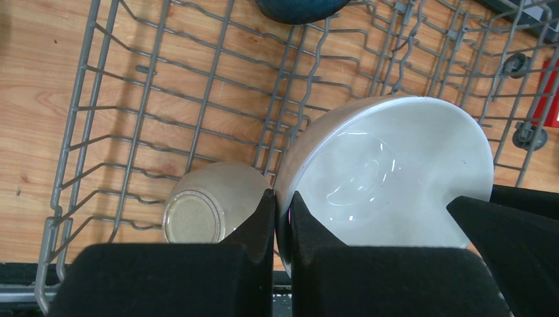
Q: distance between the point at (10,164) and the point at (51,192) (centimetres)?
4.1 cm
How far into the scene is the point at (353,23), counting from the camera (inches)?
13.0 in
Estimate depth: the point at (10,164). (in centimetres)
26.7 cm
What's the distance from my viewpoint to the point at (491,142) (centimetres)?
42.6 cm
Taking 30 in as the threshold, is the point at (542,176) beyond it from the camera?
No
